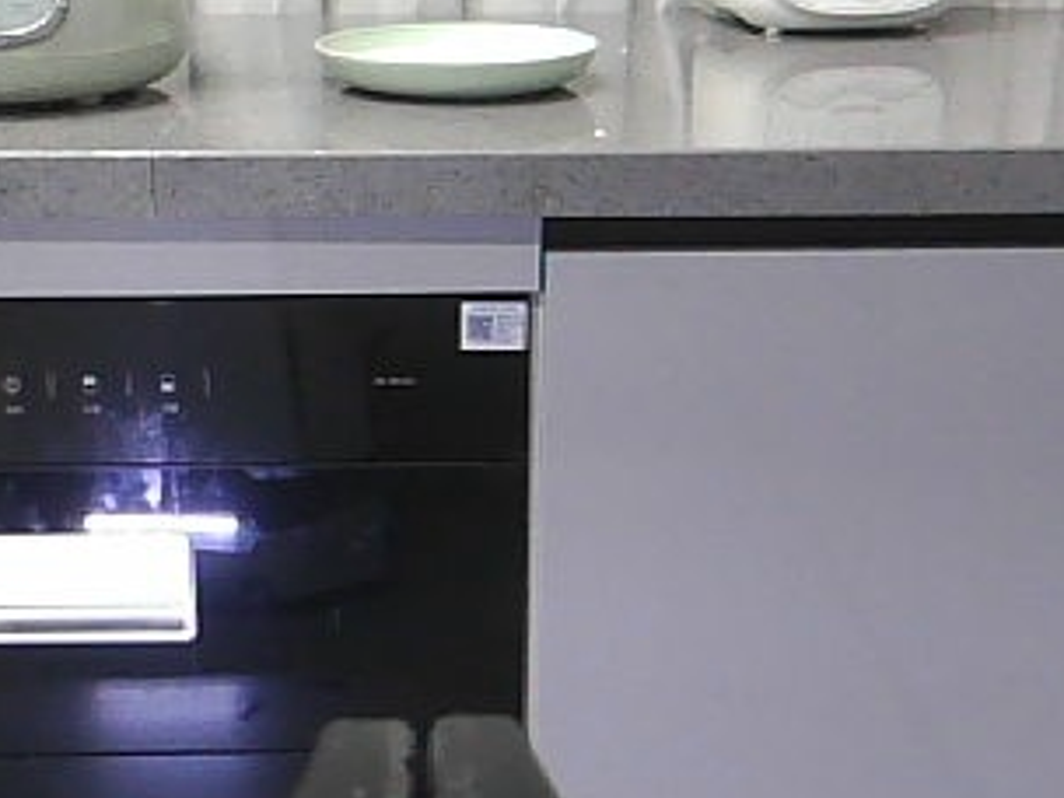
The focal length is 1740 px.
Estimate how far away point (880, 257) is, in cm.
102.9
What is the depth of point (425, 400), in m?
1.067
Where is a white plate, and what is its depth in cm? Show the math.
Pixel: (533, 57)
Endpoints: (323, 59), (589, 59)
Size in the image = 589 − 323 = 266 px
Physical size ≈ 17.7 cm
Distance = focal length × physical size ÷ size in the image = 1740 × 17.7 ÷ 266 = 115.8 cm
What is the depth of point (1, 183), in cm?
100.3
